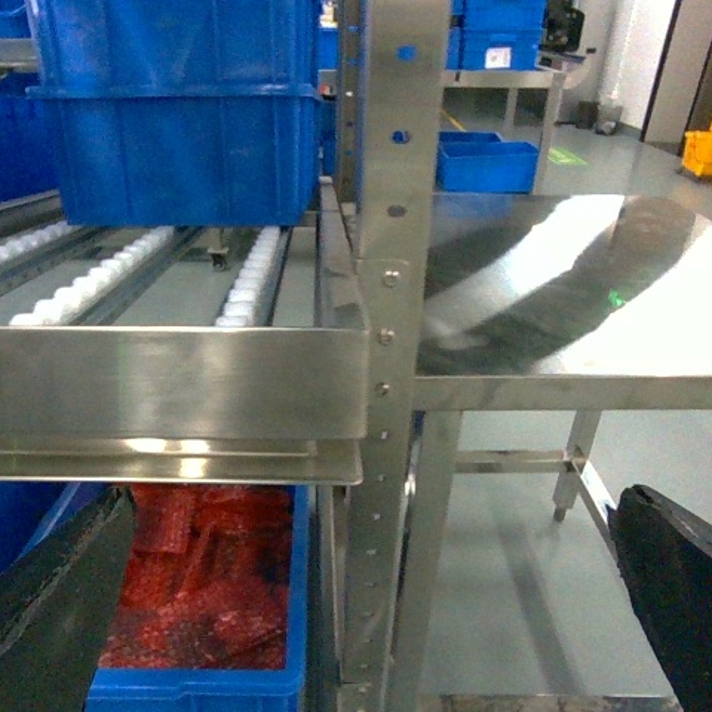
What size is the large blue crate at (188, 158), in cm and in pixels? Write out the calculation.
True size ≈ 32.8 cm
Edge pixels: (58, 156), (316, 161)
Size in the image = √((316 - 58)² + (161 - 156)²) = 258 px
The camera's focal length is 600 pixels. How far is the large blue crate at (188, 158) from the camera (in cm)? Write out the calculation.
Distance = focal length · true size / size in the image = 600 · 32.8 / 258 = 76.3 cm
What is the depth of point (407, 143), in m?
0.38
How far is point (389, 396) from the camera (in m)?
0.48
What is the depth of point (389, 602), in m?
0.63
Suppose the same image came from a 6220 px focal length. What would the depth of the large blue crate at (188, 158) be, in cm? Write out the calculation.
Distance = focal length · true size / size in the image = 6220 · 32.8 / 258 = 790.8 cm
